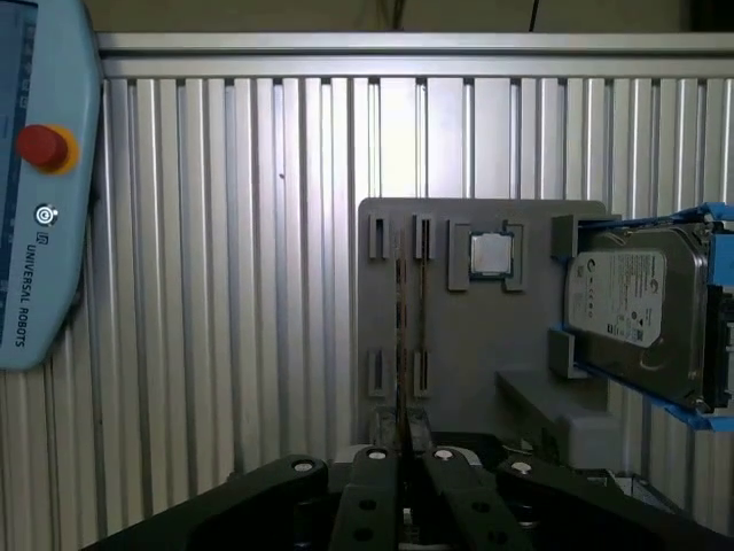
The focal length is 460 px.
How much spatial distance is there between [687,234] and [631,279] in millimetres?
50

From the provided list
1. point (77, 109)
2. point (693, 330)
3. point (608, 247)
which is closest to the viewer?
point (693, 330)

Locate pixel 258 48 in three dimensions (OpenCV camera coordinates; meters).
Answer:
(-0.089, -0.188, 0.365)

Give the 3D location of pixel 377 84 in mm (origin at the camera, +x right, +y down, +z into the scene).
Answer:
(8, -162, 373)

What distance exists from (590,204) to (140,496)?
1.492 feet

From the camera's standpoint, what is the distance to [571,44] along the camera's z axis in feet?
1.213

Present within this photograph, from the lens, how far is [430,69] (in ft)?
1.216

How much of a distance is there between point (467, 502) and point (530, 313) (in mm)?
312

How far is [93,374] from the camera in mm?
383

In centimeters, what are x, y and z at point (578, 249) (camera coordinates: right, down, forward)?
(16.3, -2.4, 34.9)

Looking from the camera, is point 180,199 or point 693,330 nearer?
point 693,330

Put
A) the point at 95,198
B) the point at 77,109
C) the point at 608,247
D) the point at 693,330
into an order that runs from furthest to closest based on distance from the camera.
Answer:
the point at 95,198, the point at 77,109, the point at 608,247, the point at 693,330

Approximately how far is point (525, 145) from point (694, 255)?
0.583ft

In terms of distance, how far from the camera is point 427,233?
0.352m

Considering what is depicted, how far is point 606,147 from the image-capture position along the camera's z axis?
38.1 centimetres

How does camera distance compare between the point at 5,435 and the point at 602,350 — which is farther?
the point at 5,435

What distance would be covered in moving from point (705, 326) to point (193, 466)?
385mm

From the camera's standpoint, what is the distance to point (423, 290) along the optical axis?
37.1 cm

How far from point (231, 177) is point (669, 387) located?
0.340 m

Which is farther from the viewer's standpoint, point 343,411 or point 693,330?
point 343,411

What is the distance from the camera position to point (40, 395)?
1.246ft

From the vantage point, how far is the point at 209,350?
1.247ft

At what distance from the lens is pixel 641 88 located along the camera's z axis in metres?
0.375
